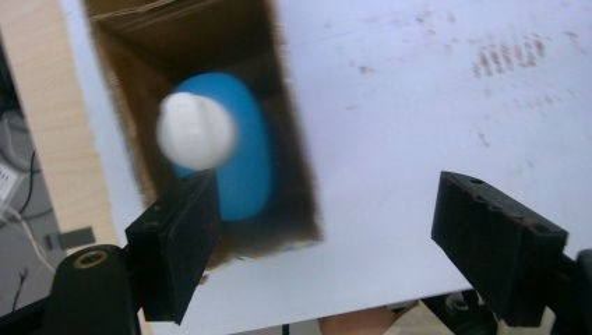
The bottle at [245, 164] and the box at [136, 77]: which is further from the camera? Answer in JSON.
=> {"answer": "box"}
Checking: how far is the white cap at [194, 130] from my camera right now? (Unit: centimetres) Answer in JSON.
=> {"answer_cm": 12.8}
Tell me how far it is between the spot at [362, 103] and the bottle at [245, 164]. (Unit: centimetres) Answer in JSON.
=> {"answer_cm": 20.3}
